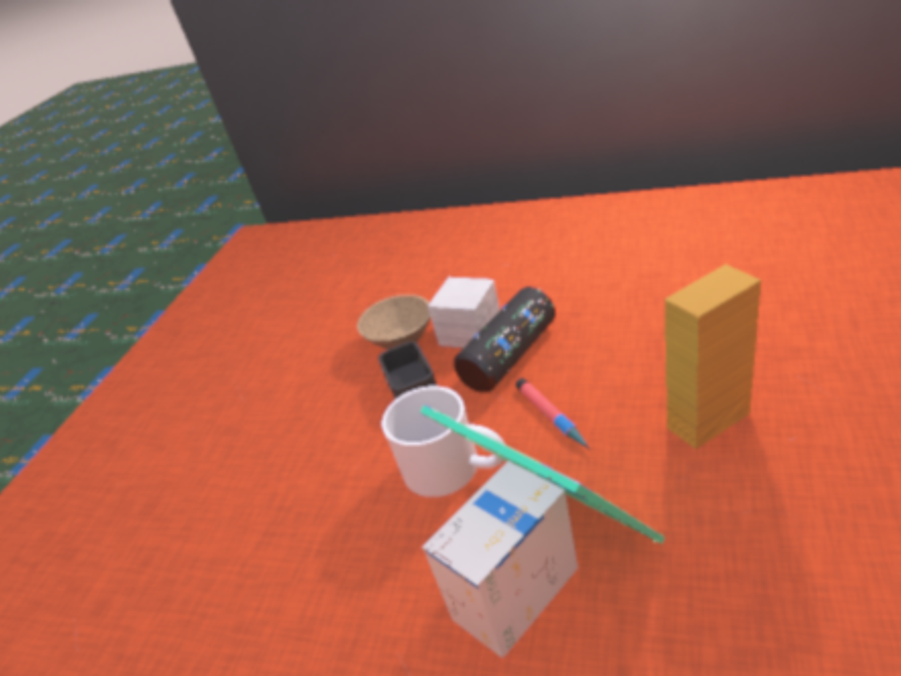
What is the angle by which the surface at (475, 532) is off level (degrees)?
0°.
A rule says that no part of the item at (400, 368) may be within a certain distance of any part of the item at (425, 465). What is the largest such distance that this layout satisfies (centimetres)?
6 centimeters.
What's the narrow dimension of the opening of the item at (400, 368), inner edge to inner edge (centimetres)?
4 centimeters.
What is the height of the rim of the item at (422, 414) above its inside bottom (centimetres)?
7 centimeters.
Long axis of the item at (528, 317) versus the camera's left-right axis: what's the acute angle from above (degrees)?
53°.
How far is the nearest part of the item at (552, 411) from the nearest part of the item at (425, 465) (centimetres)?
7 centimeters.
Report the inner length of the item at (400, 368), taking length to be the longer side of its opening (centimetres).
7 centimeters.
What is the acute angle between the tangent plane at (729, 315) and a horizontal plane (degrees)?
90°.
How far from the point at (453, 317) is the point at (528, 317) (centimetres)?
9 centimeters.
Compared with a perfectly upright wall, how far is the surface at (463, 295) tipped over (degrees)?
90°.
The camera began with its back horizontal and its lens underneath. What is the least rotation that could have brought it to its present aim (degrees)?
55°.
